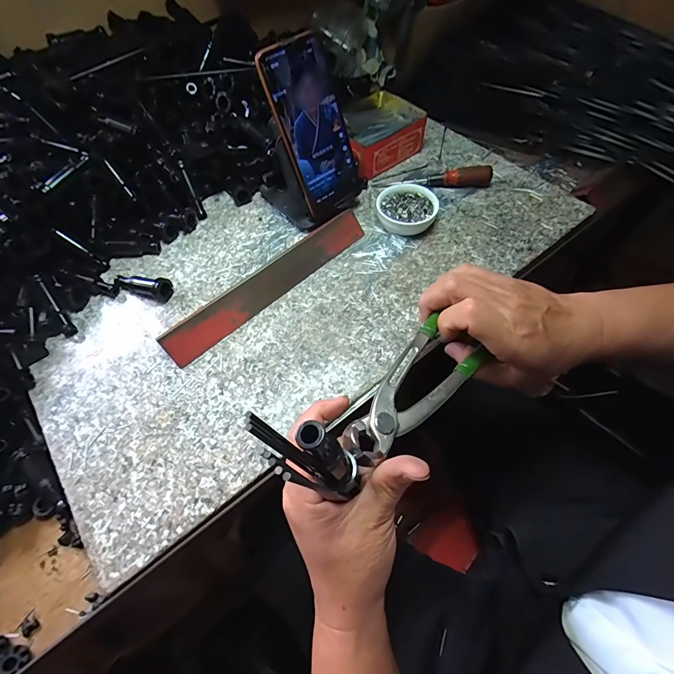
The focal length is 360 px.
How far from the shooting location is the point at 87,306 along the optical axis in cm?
40.0

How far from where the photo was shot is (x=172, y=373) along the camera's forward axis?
351 millimetres

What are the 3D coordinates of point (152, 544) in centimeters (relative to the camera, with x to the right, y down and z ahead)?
(-14.2, 15.9, 27.5)

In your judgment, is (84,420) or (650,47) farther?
(650,47)

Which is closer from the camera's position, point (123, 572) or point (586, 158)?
point (123, 572)

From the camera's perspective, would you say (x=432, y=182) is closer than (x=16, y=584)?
No

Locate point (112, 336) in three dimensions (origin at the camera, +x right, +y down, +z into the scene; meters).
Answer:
(-0.238, -0.001, 0.379)

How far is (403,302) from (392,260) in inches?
2.38

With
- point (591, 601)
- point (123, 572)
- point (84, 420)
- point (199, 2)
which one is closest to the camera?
point (591, 601)

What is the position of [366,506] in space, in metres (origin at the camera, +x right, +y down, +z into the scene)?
(0.017, 0.098, 0.207)

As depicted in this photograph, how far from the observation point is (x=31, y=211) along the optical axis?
1.245 feet

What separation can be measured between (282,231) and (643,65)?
545 mm

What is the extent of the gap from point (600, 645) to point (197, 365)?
0.35 m

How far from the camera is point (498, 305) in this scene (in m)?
0.25

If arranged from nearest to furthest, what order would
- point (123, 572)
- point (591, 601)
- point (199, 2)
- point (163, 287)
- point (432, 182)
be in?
point (591, 601) → point (123, 572) → point (163, 287) → point (432, 182) → point (199, 2)

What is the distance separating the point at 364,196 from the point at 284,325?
22.8 cm

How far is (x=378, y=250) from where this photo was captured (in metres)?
0.43

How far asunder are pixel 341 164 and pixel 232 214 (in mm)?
158

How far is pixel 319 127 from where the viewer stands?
1.298 feet

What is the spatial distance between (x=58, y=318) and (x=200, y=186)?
24.1cm

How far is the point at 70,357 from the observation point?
0.37 m

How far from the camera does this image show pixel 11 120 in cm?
41.0

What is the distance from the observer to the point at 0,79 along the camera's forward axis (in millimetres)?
447
